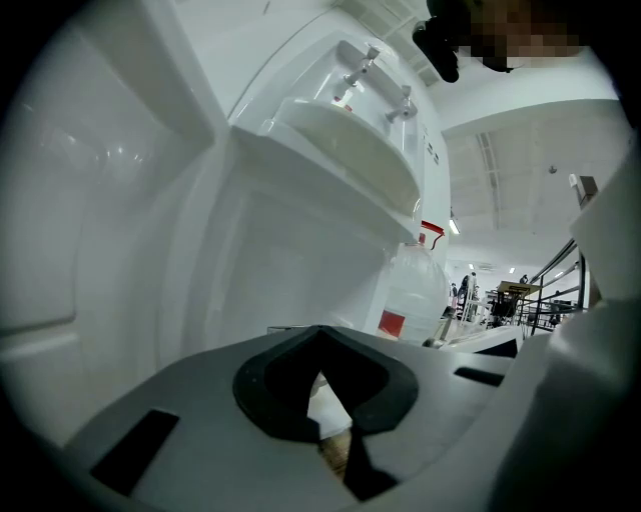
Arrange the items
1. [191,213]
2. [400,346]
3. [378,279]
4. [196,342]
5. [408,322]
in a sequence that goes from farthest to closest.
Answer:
1. [408,322]
2. [378,279]
3. [196,342]
4. [191,213]
5. [400,346]

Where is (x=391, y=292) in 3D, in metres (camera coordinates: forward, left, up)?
(0.381, -0.198, -0.100)

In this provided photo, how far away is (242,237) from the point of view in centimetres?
14.3

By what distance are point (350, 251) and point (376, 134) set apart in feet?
0.493

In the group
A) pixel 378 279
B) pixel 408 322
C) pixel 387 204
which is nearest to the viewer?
pixel 387 204

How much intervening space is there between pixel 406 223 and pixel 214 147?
9.42 inches

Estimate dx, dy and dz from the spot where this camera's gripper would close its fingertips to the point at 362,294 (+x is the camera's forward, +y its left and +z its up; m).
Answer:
(0.150, -0.071, -0.017)

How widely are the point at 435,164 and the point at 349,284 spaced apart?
1.376 meters

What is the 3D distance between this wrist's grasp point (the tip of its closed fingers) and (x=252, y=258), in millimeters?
102

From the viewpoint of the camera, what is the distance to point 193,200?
0.090 metres

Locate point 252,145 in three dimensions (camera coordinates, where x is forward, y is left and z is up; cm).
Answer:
(11.1, 5.8, 9.9)

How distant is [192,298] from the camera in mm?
116

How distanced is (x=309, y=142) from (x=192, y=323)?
8.14 inches

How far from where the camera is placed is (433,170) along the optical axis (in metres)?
0.901

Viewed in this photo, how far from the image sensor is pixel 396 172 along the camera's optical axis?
0.148 meters

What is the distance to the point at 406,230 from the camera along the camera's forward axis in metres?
0.206

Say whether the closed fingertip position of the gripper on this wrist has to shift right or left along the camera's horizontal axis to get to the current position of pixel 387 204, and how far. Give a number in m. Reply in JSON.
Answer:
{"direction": "right", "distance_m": 0.079}

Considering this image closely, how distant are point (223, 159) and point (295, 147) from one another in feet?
0.205

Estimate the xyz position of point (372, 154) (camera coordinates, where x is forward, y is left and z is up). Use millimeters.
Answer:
(132, -55, 103)

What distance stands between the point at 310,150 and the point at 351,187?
0.055 m

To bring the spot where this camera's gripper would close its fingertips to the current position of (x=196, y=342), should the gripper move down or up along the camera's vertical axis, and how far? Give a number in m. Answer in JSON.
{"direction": "down", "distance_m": 0.037}

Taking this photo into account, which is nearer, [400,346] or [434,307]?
[400,346]

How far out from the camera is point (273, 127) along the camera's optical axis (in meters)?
0.103

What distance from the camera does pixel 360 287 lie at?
26.4cm

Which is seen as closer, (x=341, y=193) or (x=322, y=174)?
(x=322, y=174)

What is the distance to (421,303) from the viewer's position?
352 millimetres

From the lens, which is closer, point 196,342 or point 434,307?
point 196,342
